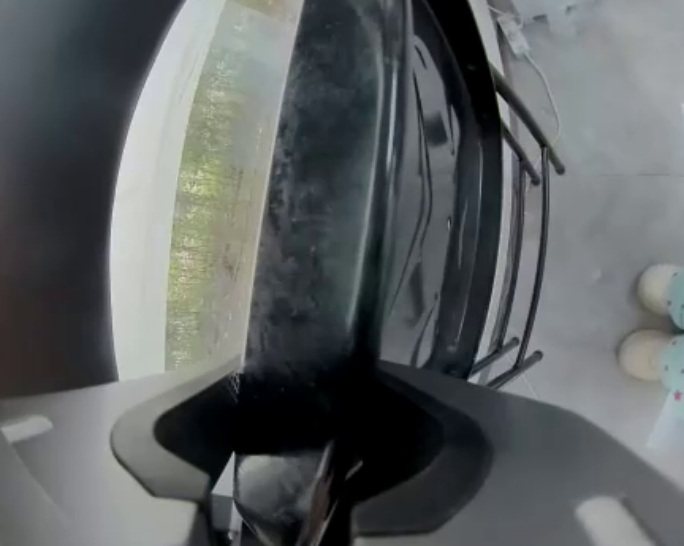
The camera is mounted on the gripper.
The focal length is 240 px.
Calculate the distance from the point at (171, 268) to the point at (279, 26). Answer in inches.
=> Approximately 24.6 in.
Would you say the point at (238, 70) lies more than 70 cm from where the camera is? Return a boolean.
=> False
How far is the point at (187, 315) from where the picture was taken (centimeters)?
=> Approximately 43.3 cm.
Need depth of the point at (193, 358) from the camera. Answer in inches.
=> Approximately 18.0 in.
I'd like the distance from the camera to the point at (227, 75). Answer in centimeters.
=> Approximately 36.1 cm.
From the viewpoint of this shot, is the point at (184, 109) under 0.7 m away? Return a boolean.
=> True
